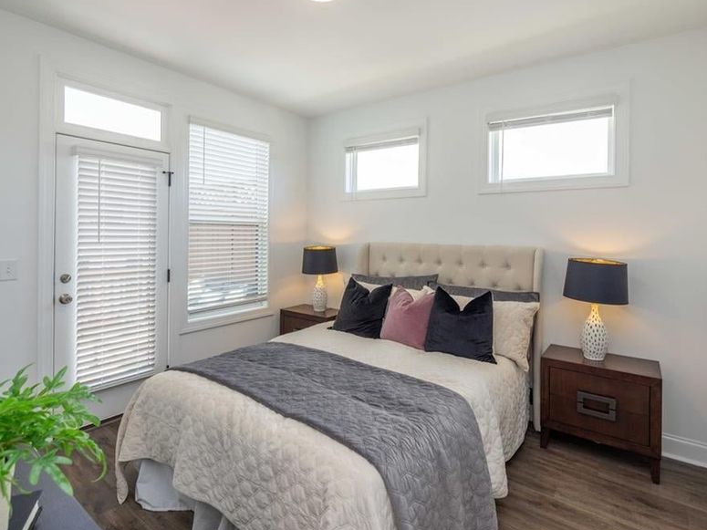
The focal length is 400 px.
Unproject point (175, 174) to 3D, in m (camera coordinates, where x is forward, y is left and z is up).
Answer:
(3.38, 1.50, 0.76)

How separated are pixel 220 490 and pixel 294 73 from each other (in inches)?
119

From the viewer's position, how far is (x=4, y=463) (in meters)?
0.80

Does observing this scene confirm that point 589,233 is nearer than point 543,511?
No

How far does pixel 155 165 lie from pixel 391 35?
2.08 m

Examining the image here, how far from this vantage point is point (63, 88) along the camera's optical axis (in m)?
2.76

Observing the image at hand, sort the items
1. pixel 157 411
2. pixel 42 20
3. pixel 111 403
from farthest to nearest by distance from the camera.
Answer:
pixel 111 403
pixel 42 20
pixel 157 411

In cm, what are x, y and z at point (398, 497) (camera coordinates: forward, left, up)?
(143, -16, -84)

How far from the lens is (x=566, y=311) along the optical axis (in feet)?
9.66

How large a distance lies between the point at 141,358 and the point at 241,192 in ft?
5.70

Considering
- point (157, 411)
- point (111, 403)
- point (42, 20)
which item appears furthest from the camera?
point (111, 403)

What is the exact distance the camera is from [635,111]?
106 inches

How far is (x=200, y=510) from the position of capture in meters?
1.88

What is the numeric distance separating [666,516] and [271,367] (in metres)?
2.26

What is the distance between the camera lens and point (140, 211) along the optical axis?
3.15 m

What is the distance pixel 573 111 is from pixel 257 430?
3.03 m

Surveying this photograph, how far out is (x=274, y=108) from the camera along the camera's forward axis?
13.7 feet

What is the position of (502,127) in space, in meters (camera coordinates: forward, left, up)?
(3.24, -1.22, 1.13)

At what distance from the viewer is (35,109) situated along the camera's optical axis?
2.62 m

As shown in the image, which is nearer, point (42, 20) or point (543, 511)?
point (543, 511)

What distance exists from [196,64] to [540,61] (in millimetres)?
2687

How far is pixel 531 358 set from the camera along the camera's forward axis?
295 centimetres

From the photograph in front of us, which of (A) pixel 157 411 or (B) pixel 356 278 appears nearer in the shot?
(A) pixel 157 411
